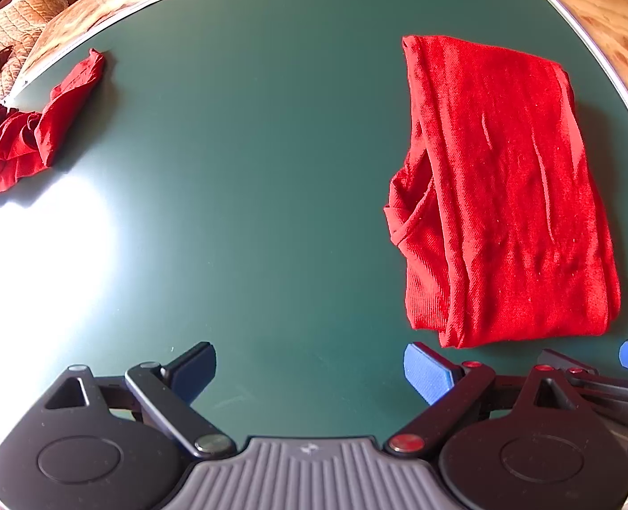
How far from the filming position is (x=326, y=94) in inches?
9.00

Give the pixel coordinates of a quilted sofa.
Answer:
[9,24]

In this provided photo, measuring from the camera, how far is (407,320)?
0.603ft

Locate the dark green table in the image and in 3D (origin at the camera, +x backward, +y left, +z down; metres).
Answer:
(262, 179), at (-0.216, 0.035, -0.052)

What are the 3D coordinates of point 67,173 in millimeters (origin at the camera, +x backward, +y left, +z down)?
(-252, 246, -83)

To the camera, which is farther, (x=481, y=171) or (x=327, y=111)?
(x=327, y=111)

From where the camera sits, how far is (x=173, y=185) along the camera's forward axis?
8.77 inches

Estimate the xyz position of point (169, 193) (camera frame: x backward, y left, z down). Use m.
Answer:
(-0.222, 0.107, -0.046)

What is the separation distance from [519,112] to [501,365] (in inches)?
6.53

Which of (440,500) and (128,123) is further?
(128,123)

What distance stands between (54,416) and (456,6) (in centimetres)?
40.4

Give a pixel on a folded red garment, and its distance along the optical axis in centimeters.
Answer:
[503, 197], 16.5 centimeters

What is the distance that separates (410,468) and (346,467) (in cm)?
1.2

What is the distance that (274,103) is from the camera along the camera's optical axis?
0.232 m

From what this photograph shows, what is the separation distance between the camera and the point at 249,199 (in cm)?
21.4

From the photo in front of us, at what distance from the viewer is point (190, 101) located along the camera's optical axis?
0.242m

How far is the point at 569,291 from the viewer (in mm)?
151

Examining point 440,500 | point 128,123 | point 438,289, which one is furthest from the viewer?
point 128,123

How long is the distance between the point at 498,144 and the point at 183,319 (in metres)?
0.231

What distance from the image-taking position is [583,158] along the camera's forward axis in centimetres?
16.4
